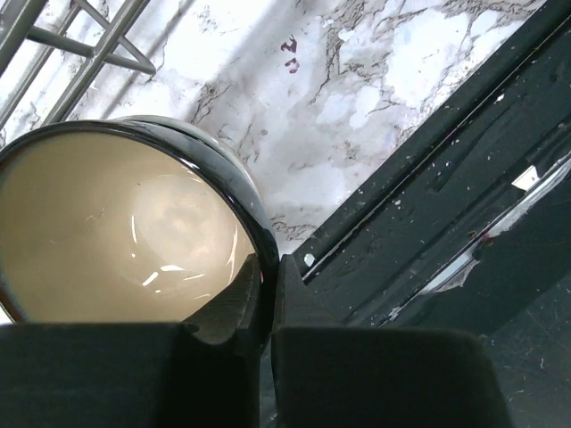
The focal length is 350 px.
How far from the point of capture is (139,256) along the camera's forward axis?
182mm

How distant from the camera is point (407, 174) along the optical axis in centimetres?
23.0

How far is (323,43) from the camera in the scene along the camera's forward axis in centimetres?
21.1

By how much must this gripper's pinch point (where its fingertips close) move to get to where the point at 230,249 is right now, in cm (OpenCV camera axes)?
(-2.3, -0.3, 2.9)

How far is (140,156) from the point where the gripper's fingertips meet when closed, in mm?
76

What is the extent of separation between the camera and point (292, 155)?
23.0 centimetres

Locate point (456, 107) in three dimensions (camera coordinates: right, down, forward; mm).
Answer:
(105, -69, 216)

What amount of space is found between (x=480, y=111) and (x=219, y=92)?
16.4 cm

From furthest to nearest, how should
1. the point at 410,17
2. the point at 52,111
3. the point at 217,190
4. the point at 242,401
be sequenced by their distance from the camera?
the point at 52,111 → the point at 410,17 → the point at 217,190 → the point at 242,401

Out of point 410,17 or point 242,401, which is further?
point 410,17

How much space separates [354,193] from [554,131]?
0.422 feet

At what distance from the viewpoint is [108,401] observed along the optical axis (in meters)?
0.029

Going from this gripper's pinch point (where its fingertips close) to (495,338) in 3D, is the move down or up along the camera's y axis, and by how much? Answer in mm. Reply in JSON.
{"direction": "down", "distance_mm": 69}

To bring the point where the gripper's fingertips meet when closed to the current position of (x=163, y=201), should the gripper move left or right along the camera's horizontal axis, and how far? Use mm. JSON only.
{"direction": "left", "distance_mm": 56}

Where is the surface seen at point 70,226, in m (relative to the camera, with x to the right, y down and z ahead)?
(-0.102, 0.004, 0.163)

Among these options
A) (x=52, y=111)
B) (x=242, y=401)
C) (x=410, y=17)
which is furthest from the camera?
(x=52, y=111)

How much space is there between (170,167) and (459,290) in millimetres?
207

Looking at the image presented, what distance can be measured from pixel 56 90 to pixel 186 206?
141 millimetres

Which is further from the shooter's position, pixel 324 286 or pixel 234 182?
pixel 324 286

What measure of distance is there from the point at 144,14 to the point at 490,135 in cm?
22.9

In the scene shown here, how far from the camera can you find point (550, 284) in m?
0.239

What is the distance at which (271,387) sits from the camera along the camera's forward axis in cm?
5.5

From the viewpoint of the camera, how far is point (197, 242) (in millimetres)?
181

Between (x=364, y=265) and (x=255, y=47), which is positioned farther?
(x=364, y=265)

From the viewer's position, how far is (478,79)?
21.2 centimetres

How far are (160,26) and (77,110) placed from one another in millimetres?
80

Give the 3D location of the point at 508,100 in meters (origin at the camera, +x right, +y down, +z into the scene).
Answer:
(0.136, -0.073, 0.213)
